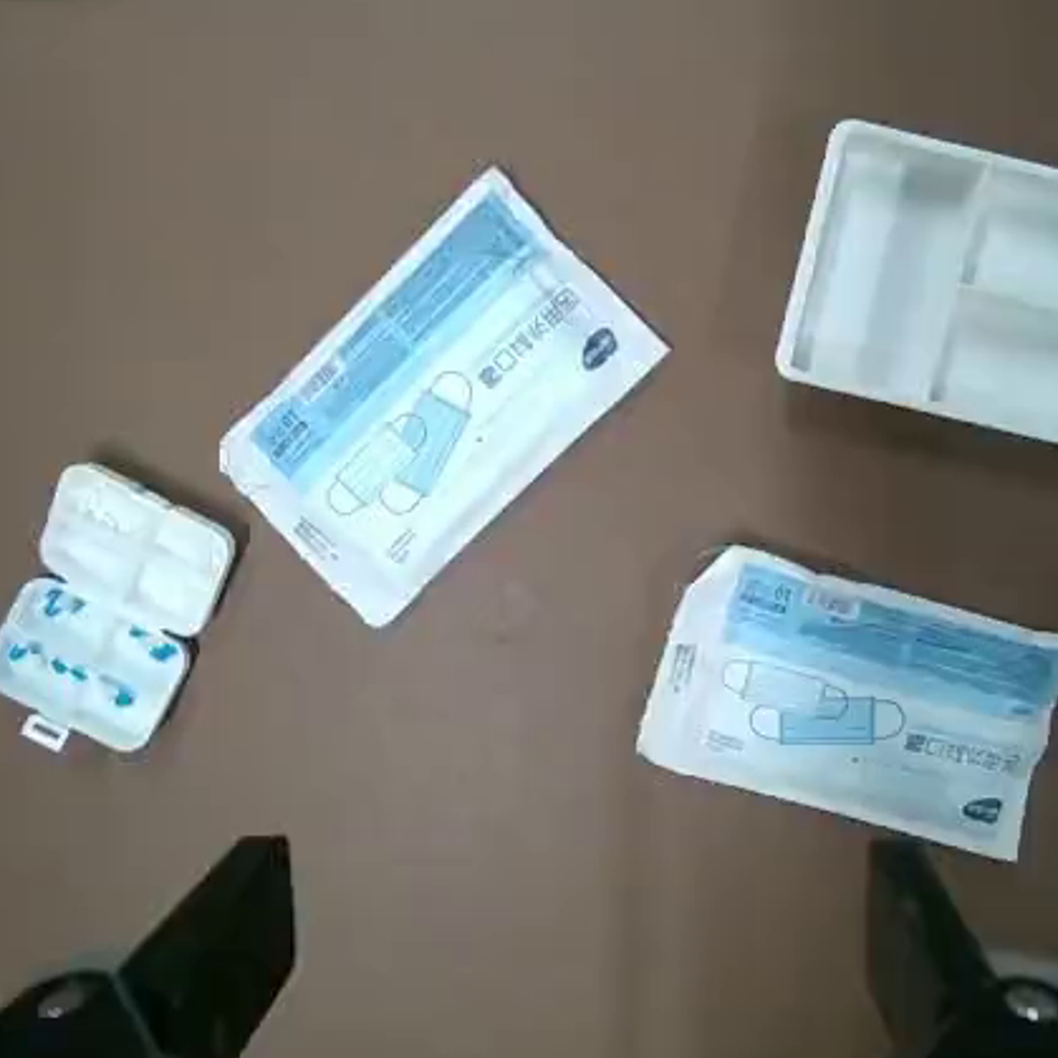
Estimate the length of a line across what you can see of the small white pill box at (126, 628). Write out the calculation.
True span ≈ 10.9 cm
Edge pixels: (25, 586), (191, 655)
Span in the image = √((191 - 25)² + (655 - 586)²) = 180 px
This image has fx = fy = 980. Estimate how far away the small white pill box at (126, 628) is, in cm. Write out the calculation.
Distance from the camera = focal length × true span / span in the image = 980 × 10.9 / 180 = 59.3 cm
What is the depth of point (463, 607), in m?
0.60
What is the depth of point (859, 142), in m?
0.54
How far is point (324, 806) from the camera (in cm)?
62.1
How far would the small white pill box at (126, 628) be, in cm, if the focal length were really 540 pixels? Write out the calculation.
Distance from the camera = focal length × true span / span in the image = 540 × 10.9 / 180 = 32.7 cm
